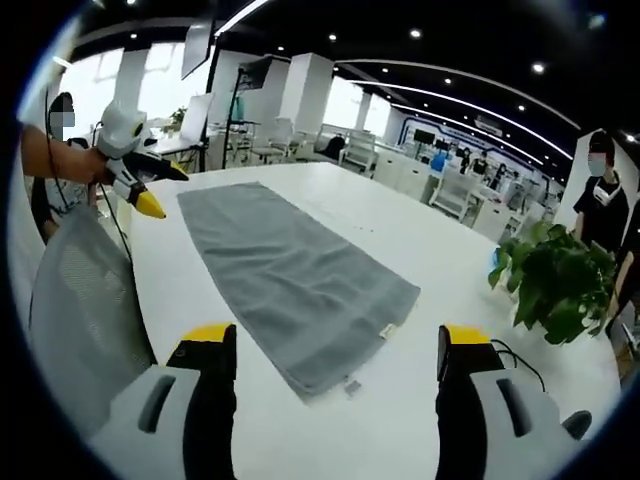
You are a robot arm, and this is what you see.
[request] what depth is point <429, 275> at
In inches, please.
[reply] Approximately 20in.
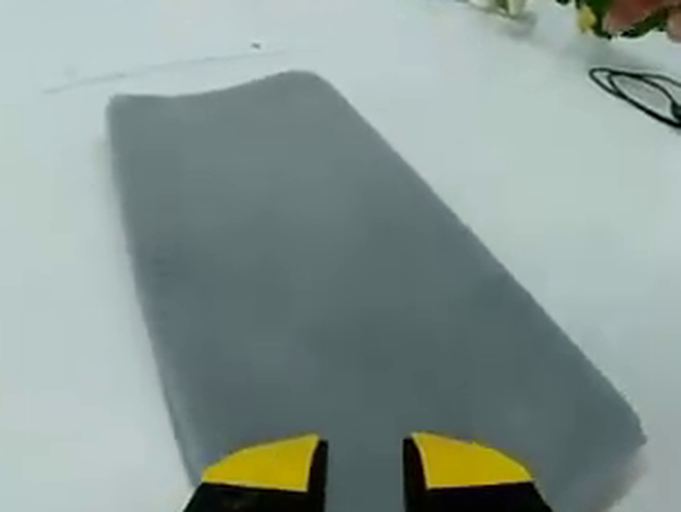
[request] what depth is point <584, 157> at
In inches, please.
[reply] Approximately 16in.
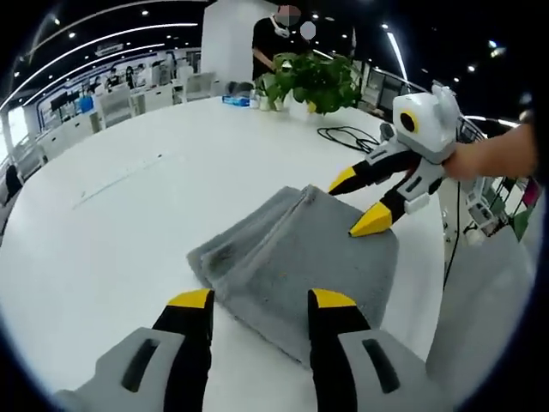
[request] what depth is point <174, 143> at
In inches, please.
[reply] Approximately 16in.
